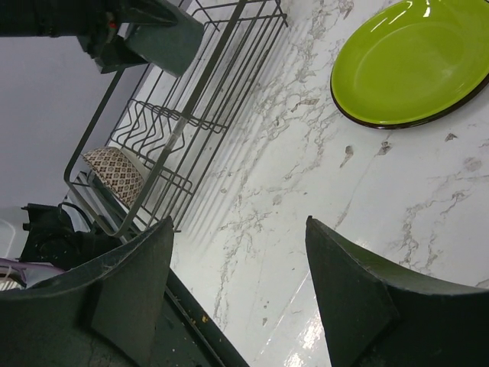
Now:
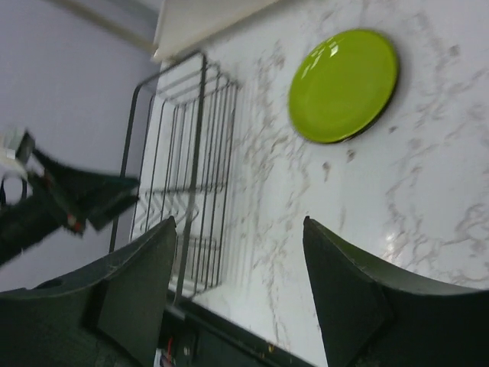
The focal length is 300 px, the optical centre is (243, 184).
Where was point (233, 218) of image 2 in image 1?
[220, 167]
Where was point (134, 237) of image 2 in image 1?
[111, 147]
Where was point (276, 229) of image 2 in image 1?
[262, 198]
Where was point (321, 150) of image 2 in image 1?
[351, 129]
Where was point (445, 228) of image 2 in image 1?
[463, 278]
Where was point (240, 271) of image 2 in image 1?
[204, 227]
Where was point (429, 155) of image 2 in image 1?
[484, 185]
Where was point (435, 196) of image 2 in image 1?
[469, 237]
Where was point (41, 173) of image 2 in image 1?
moved
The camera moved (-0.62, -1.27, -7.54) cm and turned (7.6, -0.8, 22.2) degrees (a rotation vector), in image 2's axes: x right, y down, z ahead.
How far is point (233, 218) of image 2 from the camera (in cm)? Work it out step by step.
Same point in image 1: (220, 167)
Lens distortion: small
Without the rotation = (220, 167) rotated by (-7.6, 0.8, -22.2) degrees = (227, 215)
Shift in x = 227 - 233 = -6 px, too small to triangulate
Depth ≈ 52.0 cm
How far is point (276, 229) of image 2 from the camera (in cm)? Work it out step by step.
Same point in image 1: (262, 198)
Lens distortion: small
Without the rotation = (262, 198) rotated by (-7.6, 0.8, -22.2) degrees = (278, 228)
Shift in x = 278 - 276 = 2 px, too small to triangulate
Depth ≈ 45.0 cm
